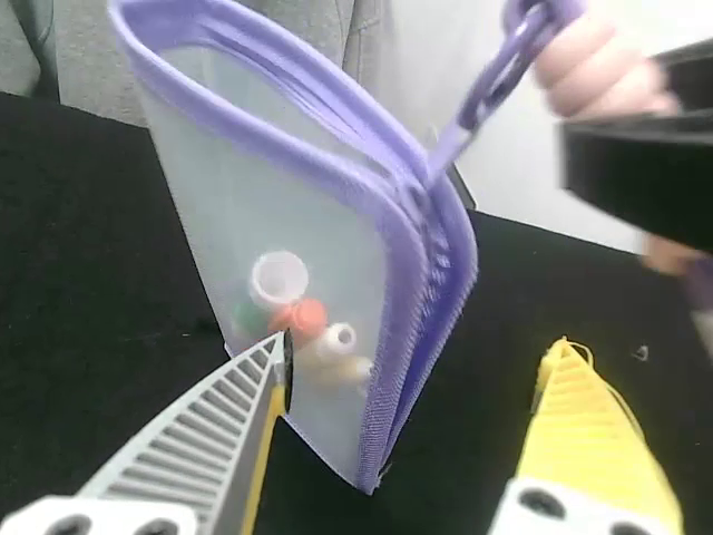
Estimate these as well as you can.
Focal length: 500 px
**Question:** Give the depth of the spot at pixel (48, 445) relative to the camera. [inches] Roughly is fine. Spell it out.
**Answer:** Ten inches

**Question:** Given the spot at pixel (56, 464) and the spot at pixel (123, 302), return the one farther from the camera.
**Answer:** The spot at pixel (123, 302)

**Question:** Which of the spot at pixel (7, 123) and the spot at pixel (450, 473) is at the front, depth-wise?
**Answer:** The spot at pixel (450, 473)

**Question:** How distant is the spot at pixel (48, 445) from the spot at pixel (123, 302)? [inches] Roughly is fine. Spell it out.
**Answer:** Four inches

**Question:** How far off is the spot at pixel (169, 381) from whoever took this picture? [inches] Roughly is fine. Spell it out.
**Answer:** Twelve inches

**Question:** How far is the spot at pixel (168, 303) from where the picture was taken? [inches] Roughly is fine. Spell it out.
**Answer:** Fourteen inches

